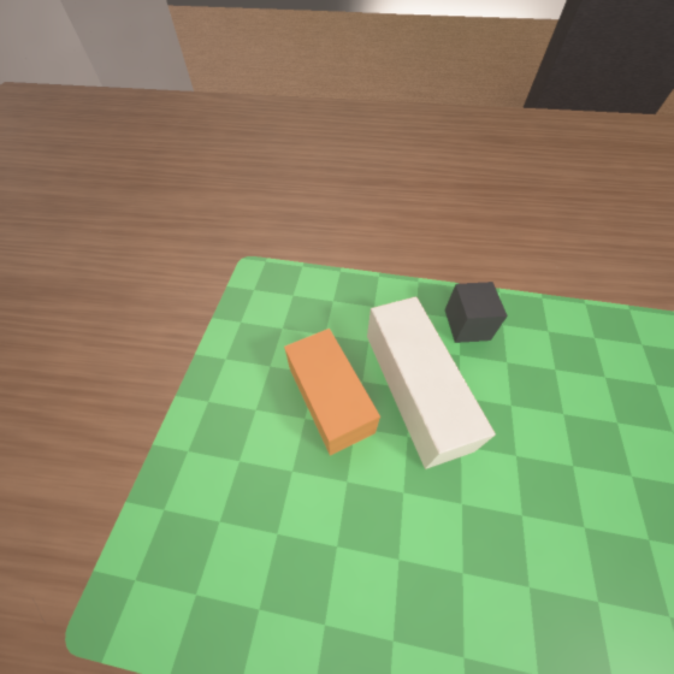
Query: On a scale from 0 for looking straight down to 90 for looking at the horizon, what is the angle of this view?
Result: about 33°
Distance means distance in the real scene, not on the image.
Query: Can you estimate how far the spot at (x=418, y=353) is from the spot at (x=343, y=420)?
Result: about 73 mm
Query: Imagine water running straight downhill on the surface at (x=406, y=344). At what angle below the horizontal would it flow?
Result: about 0°
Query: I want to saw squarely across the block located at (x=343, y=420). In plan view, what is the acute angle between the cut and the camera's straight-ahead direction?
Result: about 64°
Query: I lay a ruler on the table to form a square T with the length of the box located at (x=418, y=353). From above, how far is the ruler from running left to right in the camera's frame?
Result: about 18°
